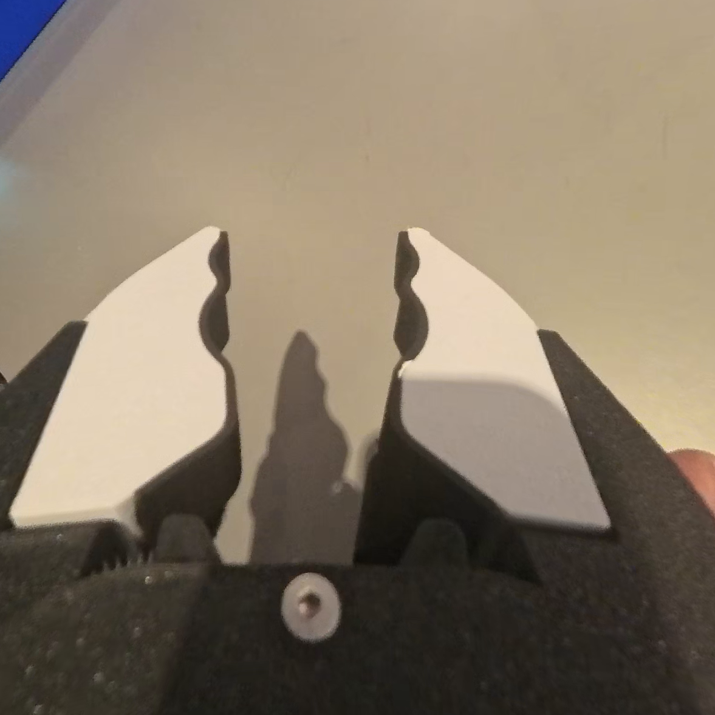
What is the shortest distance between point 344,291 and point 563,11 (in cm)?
20.0

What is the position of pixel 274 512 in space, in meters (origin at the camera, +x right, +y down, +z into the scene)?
(-0.041, 0.070, 0.247)

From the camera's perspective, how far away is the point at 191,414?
0.075 m

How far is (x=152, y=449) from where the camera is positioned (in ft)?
0.229

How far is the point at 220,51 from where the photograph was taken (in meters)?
0.337

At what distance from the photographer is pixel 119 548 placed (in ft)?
0.216

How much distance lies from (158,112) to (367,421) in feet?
0.951

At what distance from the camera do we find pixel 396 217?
0.851ft

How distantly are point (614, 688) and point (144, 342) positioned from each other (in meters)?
0.076

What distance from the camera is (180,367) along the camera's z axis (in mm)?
81

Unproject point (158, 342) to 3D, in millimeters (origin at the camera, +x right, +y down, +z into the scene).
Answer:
(-36, -3, 85)

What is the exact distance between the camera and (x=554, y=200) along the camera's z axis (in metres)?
0.236

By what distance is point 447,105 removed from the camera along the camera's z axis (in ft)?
0.869

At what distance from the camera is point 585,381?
87 mm

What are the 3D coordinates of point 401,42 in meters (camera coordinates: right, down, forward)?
(0.028, -0.201, 0.285)
